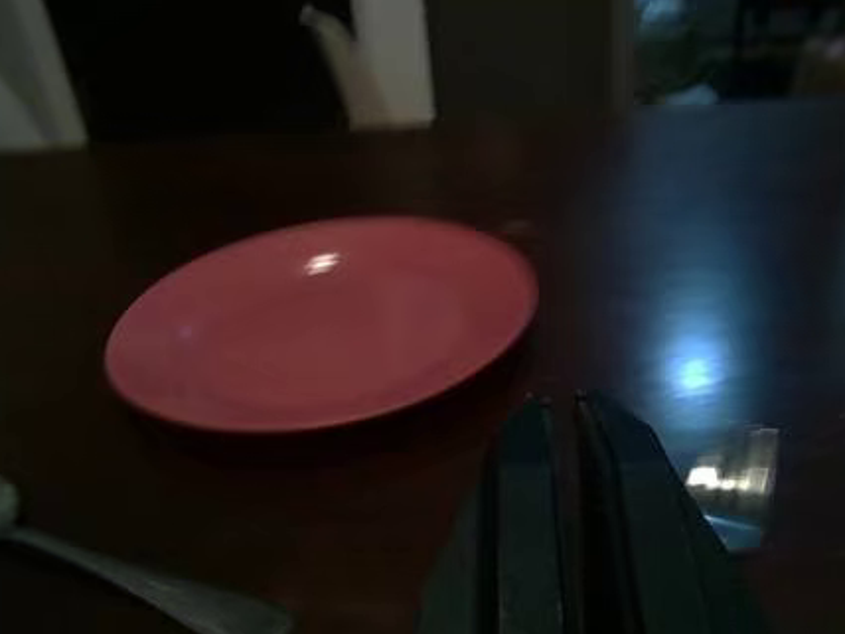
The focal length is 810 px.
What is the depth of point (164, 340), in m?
0.370
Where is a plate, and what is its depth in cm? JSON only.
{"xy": [326, 320], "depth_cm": 38.7}
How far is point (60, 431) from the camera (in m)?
0.335
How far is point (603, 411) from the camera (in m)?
0.096
